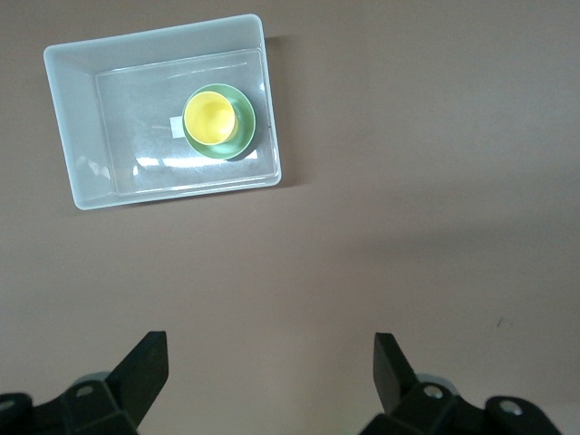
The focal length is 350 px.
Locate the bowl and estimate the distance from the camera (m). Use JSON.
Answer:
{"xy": [240, 130], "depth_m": 0.543}

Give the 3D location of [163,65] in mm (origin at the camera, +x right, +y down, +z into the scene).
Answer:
(-220, -265, 594)

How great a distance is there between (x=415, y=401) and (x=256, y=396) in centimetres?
64.5

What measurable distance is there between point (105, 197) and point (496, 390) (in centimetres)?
79.1

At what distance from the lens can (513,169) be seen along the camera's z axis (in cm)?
59.6

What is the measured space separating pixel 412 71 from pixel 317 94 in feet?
0.532

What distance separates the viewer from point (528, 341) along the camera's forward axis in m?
0.636

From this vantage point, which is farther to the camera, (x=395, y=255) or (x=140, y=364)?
(x=395, y=255)

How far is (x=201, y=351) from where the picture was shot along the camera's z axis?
661mm

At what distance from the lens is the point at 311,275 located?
0.634m

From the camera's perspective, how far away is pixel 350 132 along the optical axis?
59.9 cm

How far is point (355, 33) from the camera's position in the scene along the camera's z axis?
1.891ft

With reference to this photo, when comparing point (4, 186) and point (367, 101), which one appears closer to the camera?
point (367, 101)

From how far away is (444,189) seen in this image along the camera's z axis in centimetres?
60.5

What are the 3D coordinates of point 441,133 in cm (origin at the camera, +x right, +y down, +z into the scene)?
(25.2, -14.9, 59.3)

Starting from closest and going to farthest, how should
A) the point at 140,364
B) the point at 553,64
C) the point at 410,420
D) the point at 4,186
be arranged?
1. the point at 410,420
2. the point at 140,364
3. the point at 553,64
4. the point at 4,186

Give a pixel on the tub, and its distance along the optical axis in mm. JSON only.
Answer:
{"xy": [77, 135], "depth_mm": 557}

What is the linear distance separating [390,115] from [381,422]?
1.885 feet

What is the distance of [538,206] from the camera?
0.603 meters

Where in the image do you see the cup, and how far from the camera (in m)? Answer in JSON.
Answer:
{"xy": [209, 117], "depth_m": 0.529}
